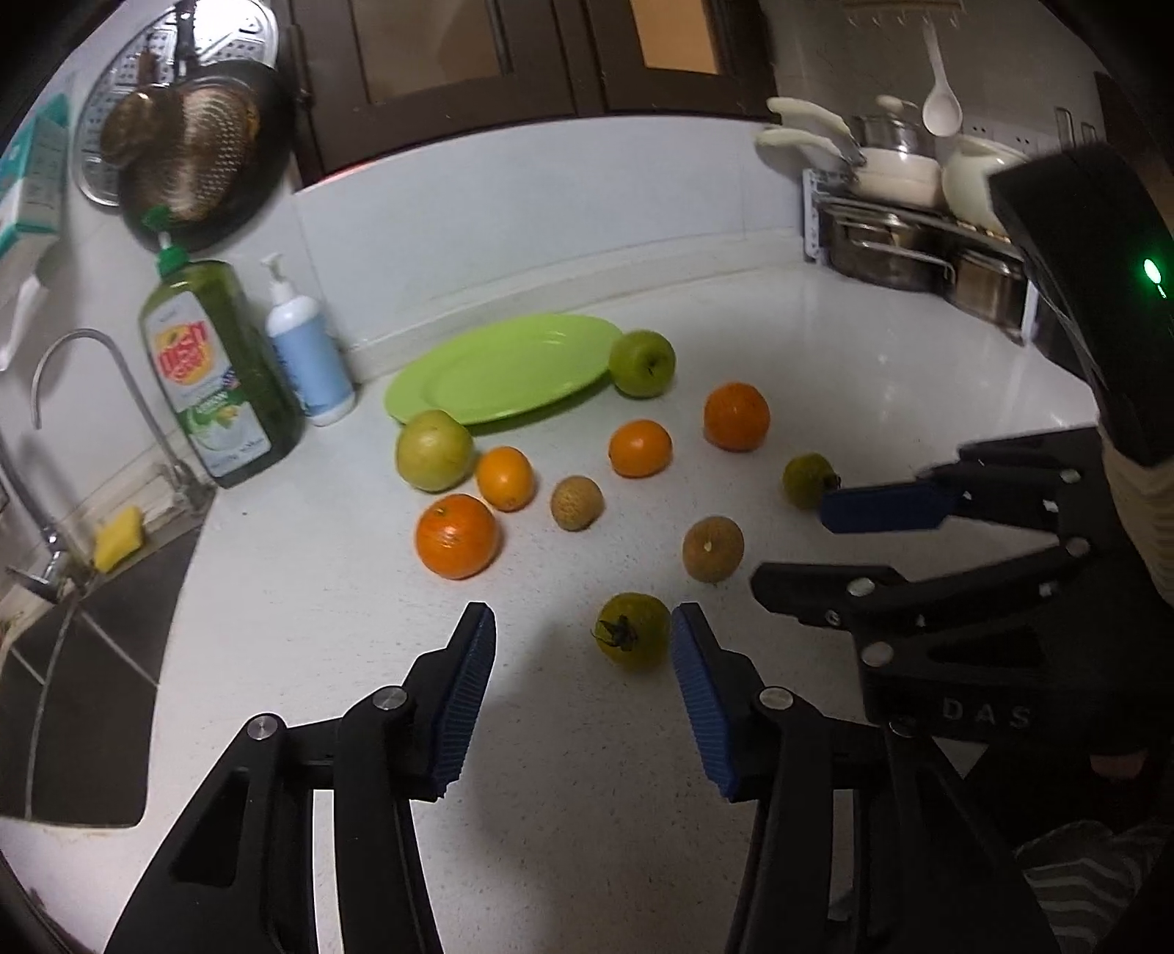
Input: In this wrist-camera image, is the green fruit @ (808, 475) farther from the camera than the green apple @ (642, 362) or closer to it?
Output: closer
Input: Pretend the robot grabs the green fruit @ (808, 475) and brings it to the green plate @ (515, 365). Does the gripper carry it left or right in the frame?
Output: left
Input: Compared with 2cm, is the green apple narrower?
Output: nope
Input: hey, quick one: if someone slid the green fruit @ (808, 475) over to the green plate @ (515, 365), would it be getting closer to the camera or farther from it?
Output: farther
